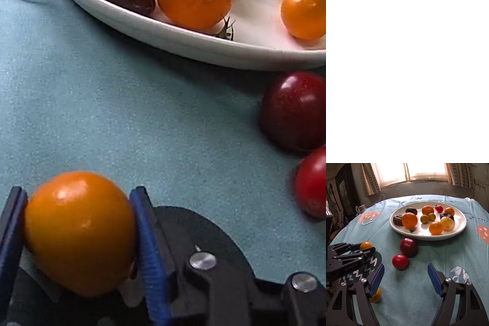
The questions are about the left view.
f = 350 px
Of the smaller red tomato at pixel (x=325, y=182) and the orange fruit at pixel (x=80, y=233), the lower depth value goes to the orange fruit.
Between pixel (x=163, y=76) and the dark red plum at pixel (x=298, y=110), the one that lies farther from the camera is pixel (x=163, y=76).
The camera depth at pixel (x=190, y=310) is 7.6 centimetres.
Pixel (x=113, y=23) has a depth from the camera of 16.8 centimetres.
Along the depth axis, pixel (x=143, y=6) lies beyond pixel (x=73, y=153) by 3.1 centimetres.
distance from the smaller red tomato at pixel (x=325, y=182) to pixel (x=163, y=76) is roughly 9.8 centimetres
Pixel (x=190, y=248) appears at a camera distance of 9.5 centimetres.
